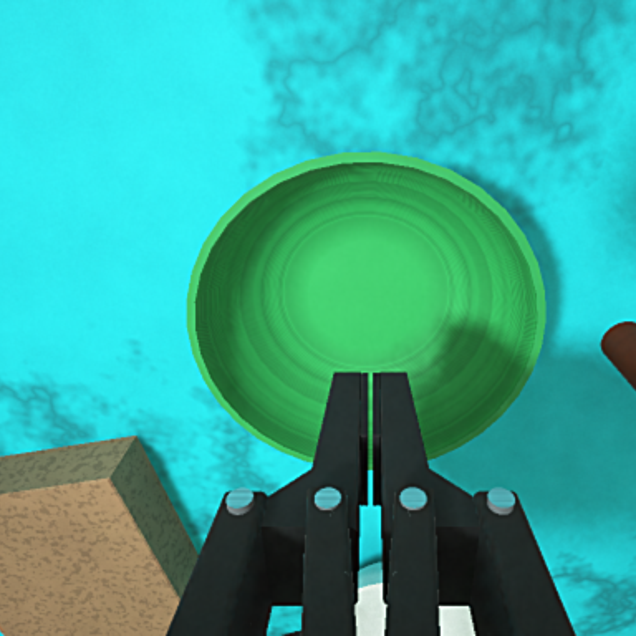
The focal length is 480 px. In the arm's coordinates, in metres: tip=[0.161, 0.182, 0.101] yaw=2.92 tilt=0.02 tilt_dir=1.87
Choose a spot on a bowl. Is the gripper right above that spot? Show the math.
Bowl: at (365, 298)
Spot straight below the gripper: (368, 284)
Error right in the image: about -0.002 m
Error up in the image: about -0.007 m
Image right, in the arm's axes = (cos(yaw), sin(yaw)) = (cos(2.92), sin(2.92)) = (-0.976, 0.220)
Image up, in the arm's axes = (-sin(yaw), cos(yaw)) = (-0.220, -0.976)
Move = error right * image right + error up * image up = -0.002 * (-0.976, 0.220) + (-0.007) * (-0.220, -0.976) = (0.003, 0.006) m
Goal = tip + move = (0.161, 0.182) + (0.003, 0.006) = (0.164, 0.188) m
Distance to move = sqrt(0.003^2 + 0.006^2) = 0.007 m
Lined up (within 0.02 m)? 0.007 < 0.02, so yes
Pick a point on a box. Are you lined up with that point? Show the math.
Box: at (68, 540)
Spot straight below the gripper: (368, 284)
Error right in the image: about -0.147 m
Error up in the image: about -0.123 m
Image right, in the arm's axes = (cos(yaw), sin(yaw)) = (cos(2.92), sin(2.92)) = (-0.976, 0.220)
Image up, in the arm's axes = (-sin(yaw), cos(yaw)) = (-0.220, -0.976)
Move = error right * image right + error up * image up = -0.147 * (-0.976, 0.220) + (-0.123) * (-0.220, -0.976) = (0.171, 0.088) m
Goal = tip + move = (0.161, 0.182) + (0.171, 0.088) = (0.332, 0.270) m
Distance to move = sqrt(0.171^2 + 0.088^2) = 0.192 m
Lined up (within 0.02 m)? 0.192 >= 0.02, so no
